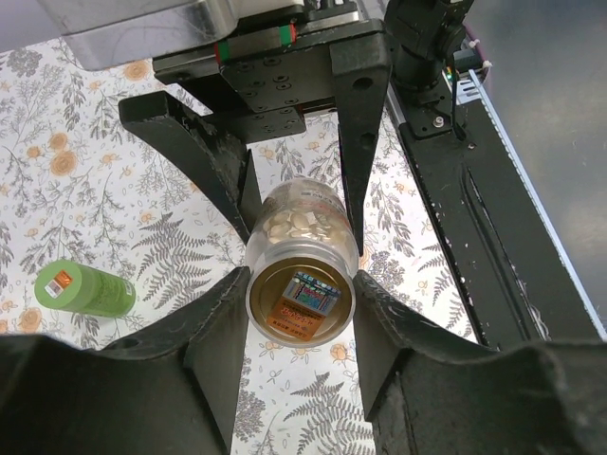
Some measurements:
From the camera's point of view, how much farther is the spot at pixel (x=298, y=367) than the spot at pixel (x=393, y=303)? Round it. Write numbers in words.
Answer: thirteen inches
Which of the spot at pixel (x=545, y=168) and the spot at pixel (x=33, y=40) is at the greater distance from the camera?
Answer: the spot at pixel (x=33, y=40)
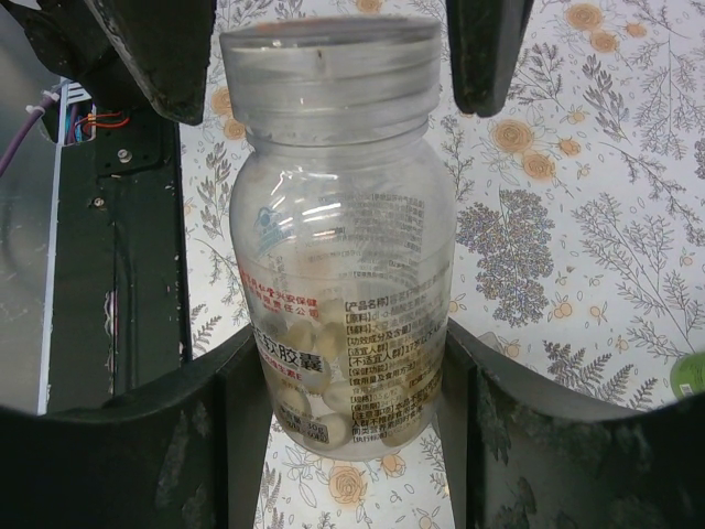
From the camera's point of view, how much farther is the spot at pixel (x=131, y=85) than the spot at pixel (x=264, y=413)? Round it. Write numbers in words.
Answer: twelve inches
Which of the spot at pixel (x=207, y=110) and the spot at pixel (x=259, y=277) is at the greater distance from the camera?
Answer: the spot at pixel (x=207, y=110)
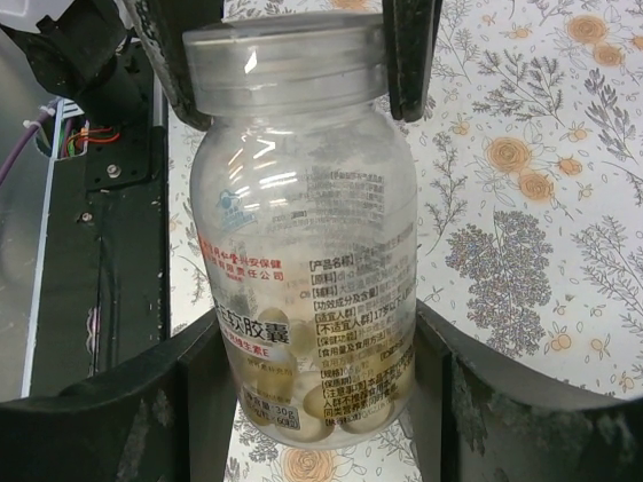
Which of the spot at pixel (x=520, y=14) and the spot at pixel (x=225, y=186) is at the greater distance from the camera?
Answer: the spot at pixel (x=520, y=14)
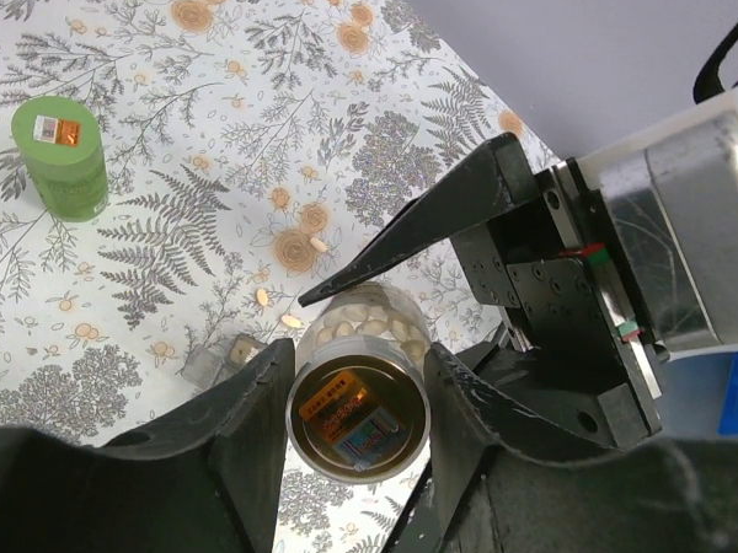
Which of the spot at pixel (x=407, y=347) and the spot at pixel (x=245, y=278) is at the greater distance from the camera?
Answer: the spot at pixel (x=245, y=278)
